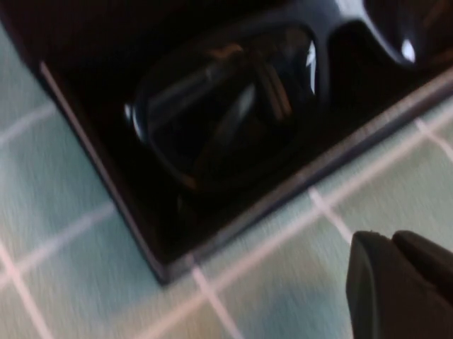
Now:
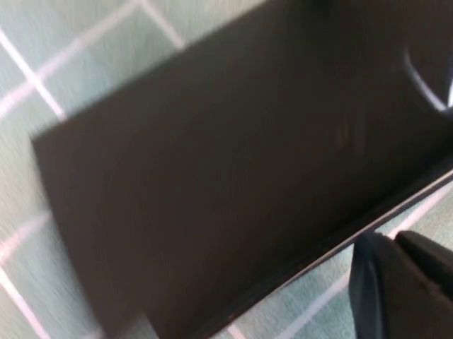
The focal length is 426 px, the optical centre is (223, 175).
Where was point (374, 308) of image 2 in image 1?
on the gripper
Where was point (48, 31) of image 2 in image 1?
out of view
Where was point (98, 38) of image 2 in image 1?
out of view
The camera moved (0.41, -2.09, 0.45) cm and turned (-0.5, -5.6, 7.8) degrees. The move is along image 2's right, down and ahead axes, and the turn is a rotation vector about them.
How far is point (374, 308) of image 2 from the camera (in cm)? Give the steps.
Same point in image 1: it moves with the camera, so can't triangulate
Depth by eye ~ 7.8 cm
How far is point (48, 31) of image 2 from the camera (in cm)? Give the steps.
Same point in image 1: out of view, so can't triangulate
Depth by eye ~ 17.9 cm
